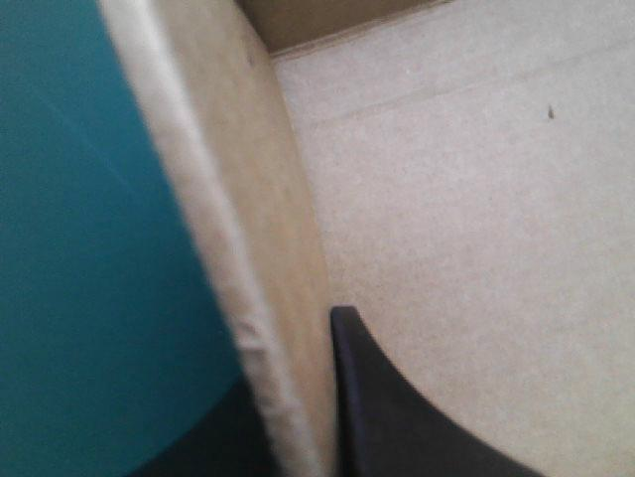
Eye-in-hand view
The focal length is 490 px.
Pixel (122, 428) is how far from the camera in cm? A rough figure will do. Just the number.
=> 19
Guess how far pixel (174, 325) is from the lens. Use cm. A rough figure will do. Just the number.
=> 19
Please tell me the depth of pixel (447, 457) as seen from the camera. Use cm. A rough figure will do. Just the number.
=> 6
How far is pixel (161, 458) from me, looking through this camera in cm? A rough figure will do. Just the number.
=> 6
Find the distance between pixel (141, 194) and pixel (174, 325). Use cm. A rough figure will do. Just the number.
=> 5
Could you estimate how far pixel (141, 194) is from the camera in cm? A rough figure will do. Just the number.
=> 18
